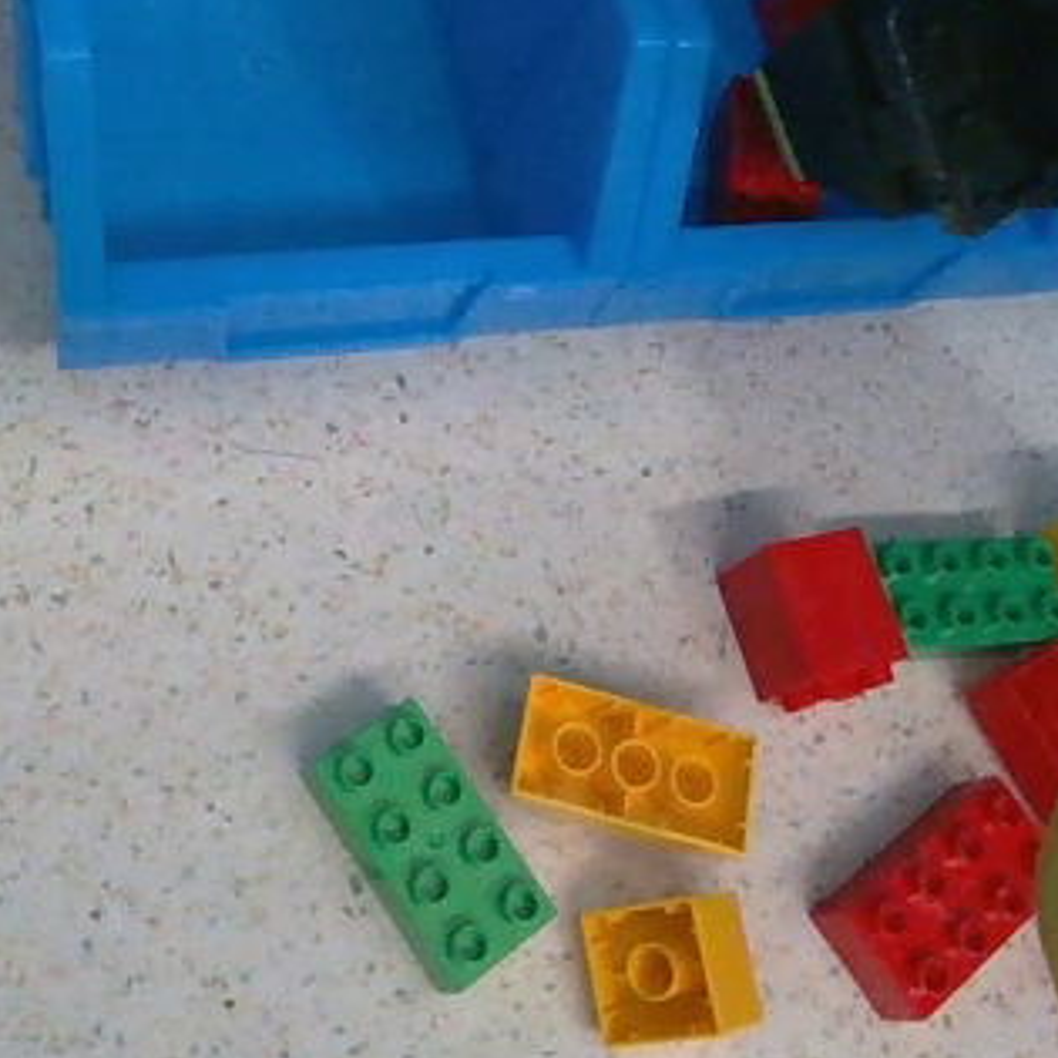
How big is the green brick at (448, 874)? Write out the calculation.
Real span ≈ 6.2 cm
Opposite edges: (357, 736), (503, 957)
Apparent span = √((503 - 357)² + (957 - 736)²) = 265 px
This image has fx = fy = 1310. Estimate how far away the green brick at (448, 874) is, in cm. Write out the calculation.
Distance = focal length · real span / apparent span = 1310 · 6.2 / 265 = 30.6 cm
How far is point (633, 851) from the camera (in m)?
0.347
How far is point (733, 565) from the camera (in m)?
0.376
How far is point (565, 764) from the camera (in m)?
0.343
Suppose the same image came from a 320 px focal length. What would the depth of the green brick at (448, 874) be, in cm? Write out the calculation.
Distance = focal length · real span / apparent span = 320 · 6.2 / 265 = 7.5 cm
